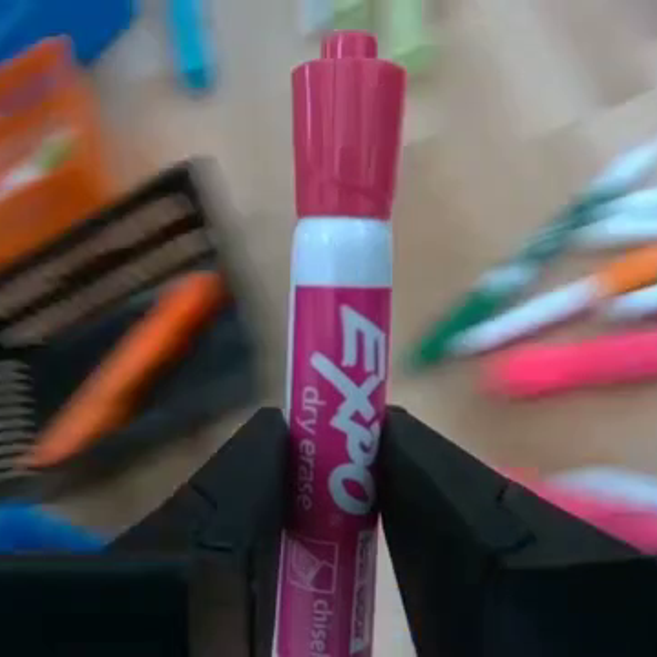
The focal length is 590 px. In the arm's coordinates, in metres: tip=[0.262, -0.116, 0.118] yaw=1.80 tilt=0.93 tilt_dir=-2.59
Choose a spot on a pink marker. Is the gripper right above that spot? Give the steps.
Pink marker: at (338, 312)
Where the gripper would land: (334, 437)
Offset right in the image ≈ 0.010 m
Offset up in the image ≈ 0.010 m
Image right, in the arm's axes = (cos(yaw), sin(yaw)) = (cos(1.80), sin(1.80)) = (-0.227, 0.974)
Image up, in the arm's axes = (-sin(yaw), cos(yaw)) = (-0.974, -0.227)
Move = offset right * image right + offset up * image up = 0.010 * (-0.227, 0.974) + 0.010 * (-0.974, -0.227) = (-0.012, 0.007) m
Goal = tip + move = (0.262, -0.116) + (-0.012, 0.007) = (0.250, -0.109) m
Length of the move = sqrt((-0.012)^2 + 0.007^2) = 0.014 m
Lined up (within 0.02 m)? 0.014 < 0.02, so yes
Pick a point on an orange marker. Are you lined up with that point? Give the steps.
Orange marker: at (126, 365)
Where the gripper would land: (334, 437)
Offset right in the image ≈ -0.129 m
Offset up in the image ≈ 0.084 m
Image right, in the arm's axes = (cos(yaw), sin(yaw)) = (cos(1.80), sin(1.80)) = (-0.227, 0.974)
Image up, in the arm's axes = (-sin(yaw), cos(yaw)) = (-0.974, -0.227)
Move = offset right * image right + offset up * image up = -0.129 * (-0.227, 0.974) + 0.084 * (-0.974, -0.227) = (-0.053, -0.145) m
Goal = tip + move = (0.262, -0.116) + (-0.053, -0.145) = (0.209, -0.261) m
Length of the move = sqrt((-0.053)^2 + (-0.145)^2) = 0.154 m
Lined up (within 0.02 m)? 0.154 >= 0.02, so no
